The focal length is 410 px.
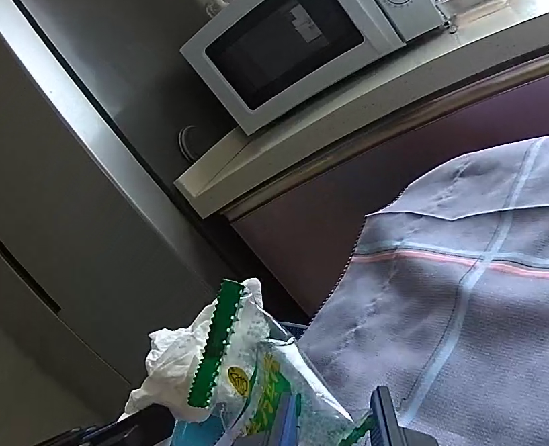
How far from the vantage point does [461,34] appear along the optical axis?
52.0cm

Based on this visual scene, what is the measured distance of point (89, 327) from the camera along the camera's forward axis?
3.057ft

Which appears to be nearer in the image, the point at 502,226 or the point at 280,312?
the point at 502,226

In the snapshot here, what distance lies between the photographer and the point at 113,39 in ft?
2.487

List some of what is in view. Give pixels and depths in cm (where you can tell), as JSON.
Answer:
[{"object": "grey fridge", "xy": [12, 120], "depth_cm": 63.9}, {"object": "green-and-white snack wrapper", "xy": [274, 389]}]

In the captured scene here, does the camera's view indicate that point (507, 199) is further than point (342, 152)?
No

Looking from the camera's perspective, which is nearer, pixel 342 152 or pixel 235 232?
pixel 342 152

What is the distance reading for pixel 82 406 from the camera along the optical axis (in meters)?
1.329

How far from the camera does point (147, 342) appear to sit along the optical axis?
876 mm

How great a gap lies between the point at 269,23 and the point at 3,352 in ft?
4.360

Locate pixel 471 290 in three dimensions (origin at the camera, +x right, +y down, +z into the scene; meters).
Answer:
(0.110, 0.035, 0.211)

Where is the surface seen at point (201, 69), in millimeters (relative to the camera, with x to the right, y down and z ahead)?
(-155, -321, 808)

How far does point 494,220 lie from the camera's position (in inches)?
9.95

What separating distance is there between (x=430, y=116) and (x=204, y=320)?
44.1cm

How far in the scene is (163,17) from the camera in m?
0.915

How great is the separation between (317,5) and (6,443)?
5.047 ft

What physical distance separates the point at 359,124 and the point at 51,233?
63.2 cm

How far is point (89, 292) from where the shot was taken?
84.4 centimetres
